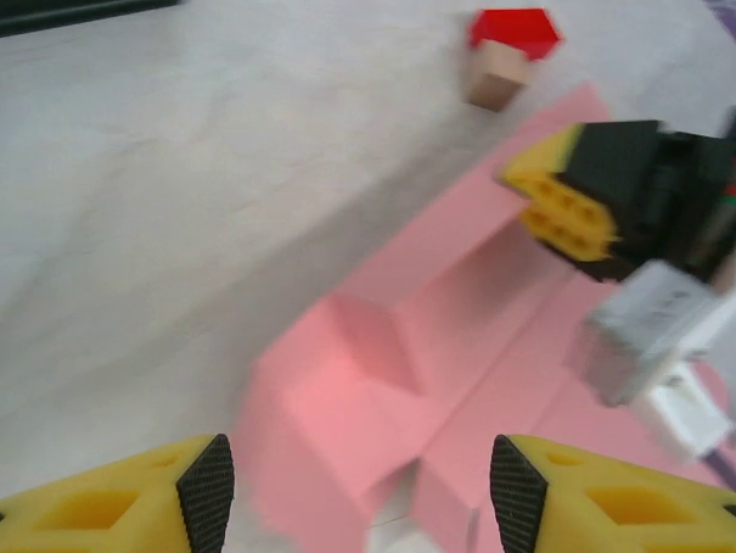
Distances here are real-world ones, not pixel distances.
- Measure how far the spot at pixel (393, 465) and the spot at pixel (662, 307) are from each other.
- 13.6 cm.
- What's the 3D distance the spot at pixel (722, 161) to the spot at pixel (440, 225)?
- 10.8 cm.
- Estimate the distance between the camera and the spot at pixel (722, 161).
- 17.1 cm.
- 10 cm — is the spot at pixel (350, 424) closer than that to the camera? True or false?
- False.
- How far back from the lens is the spot at pixel (662, 307)?
- 16.1 cm.
- Guess how far the spot at pixel (40, 236) is from the lens.
- 21.3 cm.
